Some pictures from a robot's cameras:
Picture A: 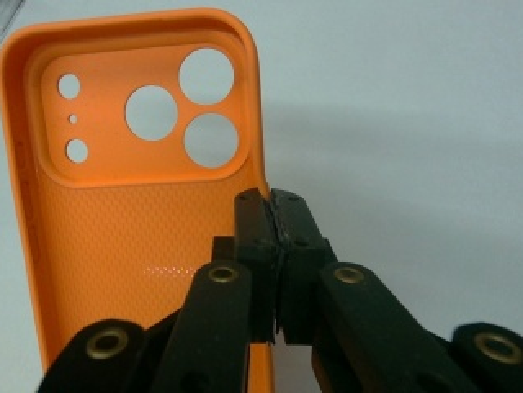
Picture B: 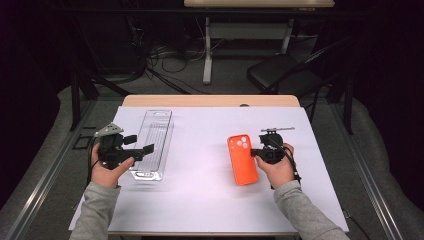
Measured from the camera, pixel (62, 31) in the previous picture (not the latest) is 0.083 meters away.
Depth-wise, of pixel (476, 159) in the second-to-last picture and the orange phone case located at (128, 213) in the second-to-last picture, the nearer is the orange phone case located at (128, 213) in the second-to-last picture.
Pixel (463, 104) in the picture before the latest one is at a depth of 0.187 meters.
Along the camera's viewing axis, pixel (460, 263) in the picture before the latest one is 0.163 meters out.
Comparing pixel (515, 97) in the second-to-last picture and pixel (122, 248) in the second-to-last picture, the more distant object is pixel (515, 97) in the second-to-last picture.
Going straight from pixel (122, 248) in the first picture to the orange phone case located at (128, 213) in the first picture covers 0.010 meters.
